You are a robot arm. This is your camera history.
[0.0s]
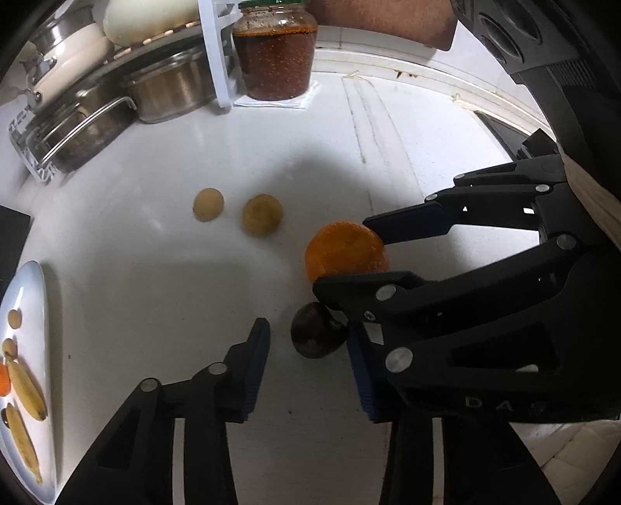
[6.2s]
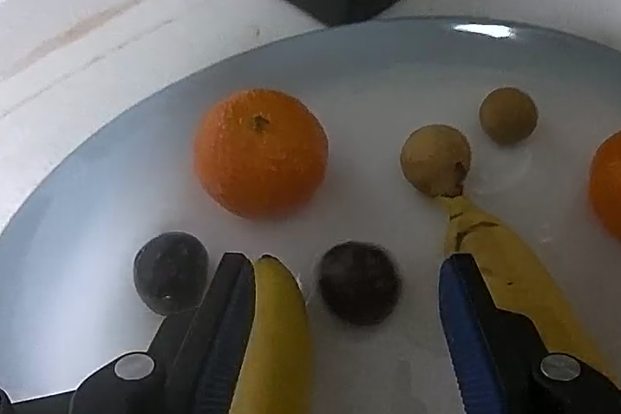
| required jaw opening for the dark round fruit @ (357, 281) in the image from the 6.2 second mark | 26 millimetres |
